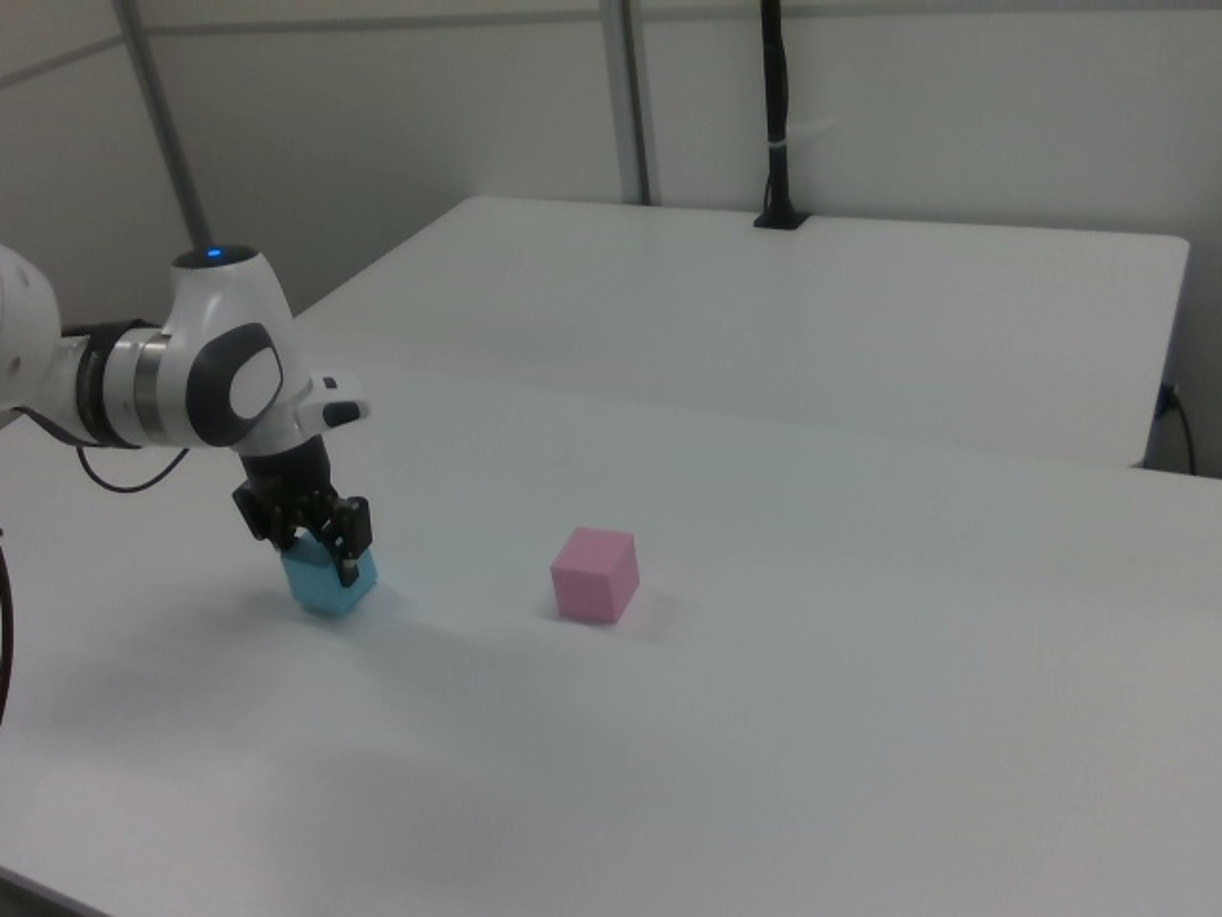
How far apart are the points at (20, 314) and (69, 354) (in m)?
0.236
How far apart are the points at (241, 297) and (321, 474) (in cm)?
20.1
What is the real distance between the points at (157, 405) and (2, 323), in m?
0.222
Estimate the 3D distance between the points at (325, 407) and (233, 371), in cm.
13.8
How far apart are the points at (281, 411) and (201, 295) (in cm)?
13.0
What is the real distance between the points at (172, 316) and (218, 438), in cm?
10.4
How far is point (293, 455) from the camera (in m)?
1.044
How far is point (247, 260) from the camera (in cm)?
95.0
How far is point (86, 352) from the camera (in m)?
0.914
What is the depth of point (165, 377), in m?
0.889
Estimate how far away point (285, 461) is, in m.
1.043
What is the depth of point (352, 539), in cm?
109.4
